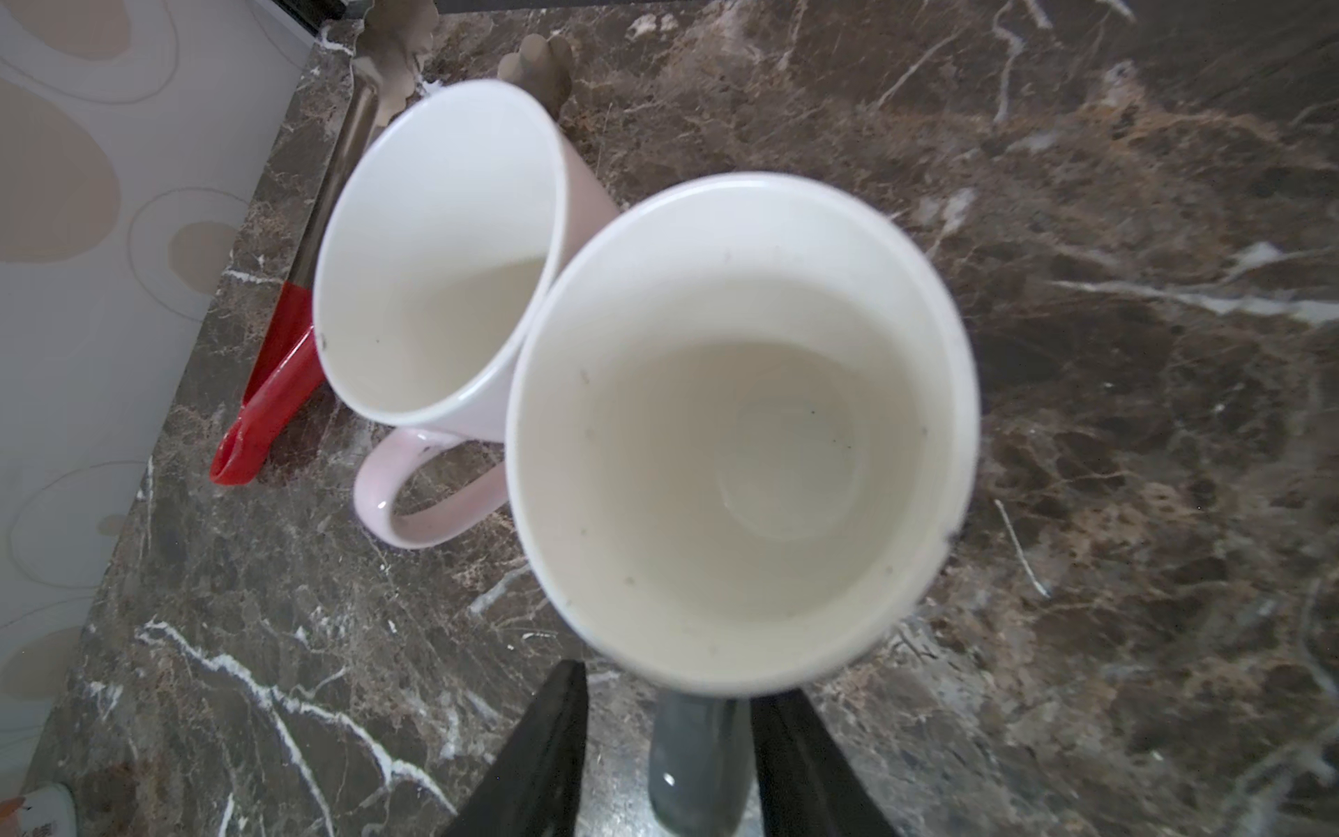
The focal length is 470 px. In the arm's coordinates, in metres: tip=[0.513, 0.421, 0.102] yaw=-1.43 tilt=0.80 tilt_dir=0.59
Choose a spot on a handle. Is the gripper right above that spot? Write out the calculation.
Handle: pixel (406, 448)
Going straight down, the gripper lands at: (663, 681)
Gap right in the image ≈ -0.069 m
Gap up in the image ≈ 0.047 m
Image right, in the arm's axes = (cos(yaw), sin(yaw)) = (cos(-1.43), sin(-1.43)) = (0.140, -0.990)
Image up, in the arm's axes = (-sin(yaw), cos(yaw)) = (0.990, 0.140)
Move = gap right × image right + gap up × image up = -0.069 × (0.140, -0.990) + 0.047 × (0.990, 0.140) = (0.037, 0.075) m
New position = tip + move = (0.513, 0.421) + (0.037, 0.075) = (0.550, 0.496) m
Length of the move = √(0.037² + 0.075²) = 0.084 m
Lined up (within 0.02 m)? 0.084 ≥ 0.02, so no
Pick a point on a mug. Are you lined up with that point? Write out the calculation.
Mug: pixel (471, 204)
Going straight down, the gripper lands at: (663, 681)
Gap right in the image ≈ -0.057 m
Gap up in the image ≈ 0.115 m
Image right, in the arm's axes = (cos(yaw), sin(yaw)) = (cos(-1.43), sin(-1.43)) = (0.140, -0.990)
Image up, in the arm's axes = (-sin(yaw), cos(yaw)) = (0.990, 0.140)
Move = gap right × image right + gap up × image up = -0.057 × (0.140, -0.990) + 0.115 × (0.990, 0.140) = (0.106, 0.073) m
New position = tip + move = (0.513, 0.421) + (0.106, 0.073) = (0.619, 0.494) m
Length of the move = √(0.106² + 0.073²) = 0.129 m
Lined up (within 0.02 m)? 0.129 ≥ 0.02, so no
